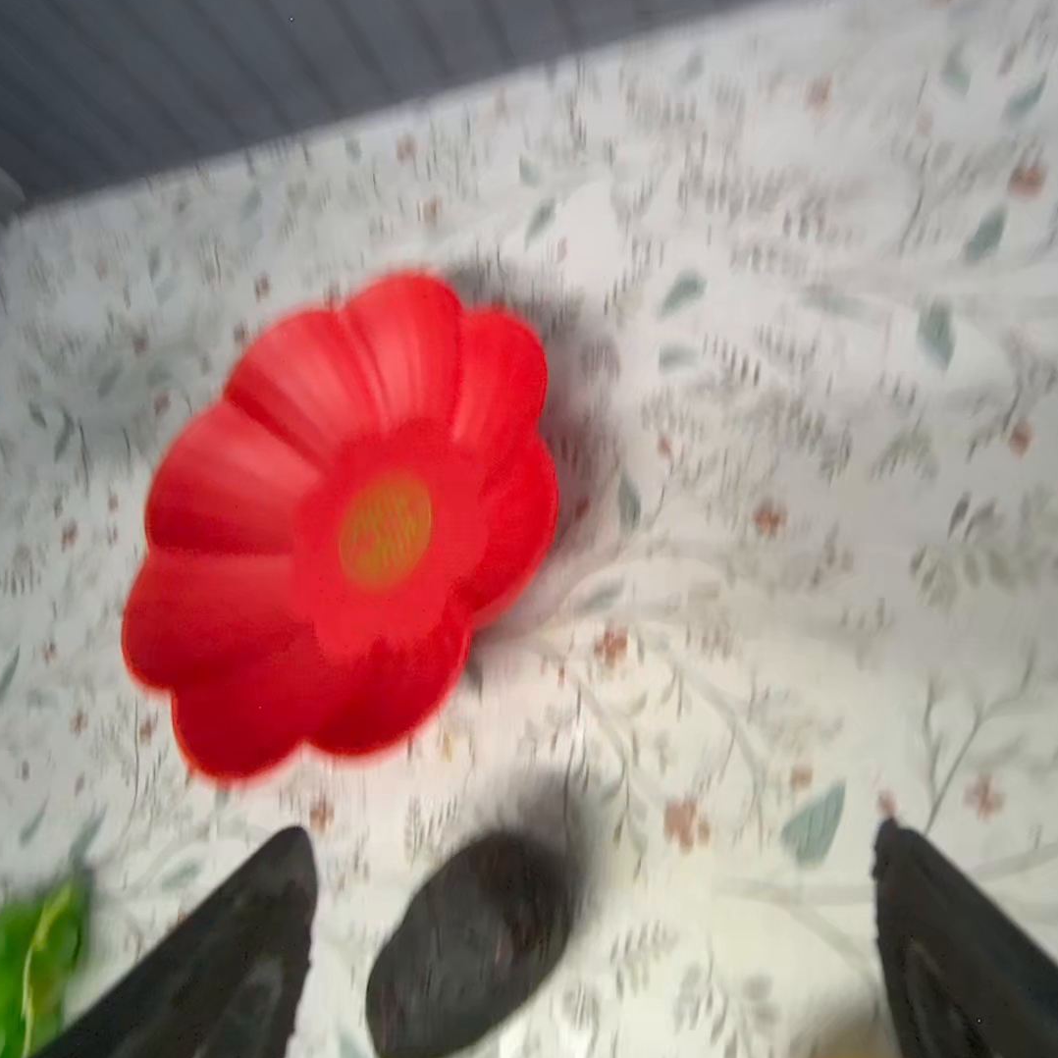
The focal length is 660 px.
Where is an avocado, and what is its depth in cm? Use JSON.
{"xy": [471, 944], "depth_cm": 22.7}
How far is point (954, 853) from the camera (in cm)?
23.3
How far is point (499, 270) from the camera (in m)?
0.42
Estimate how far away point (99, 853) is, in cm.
35.5
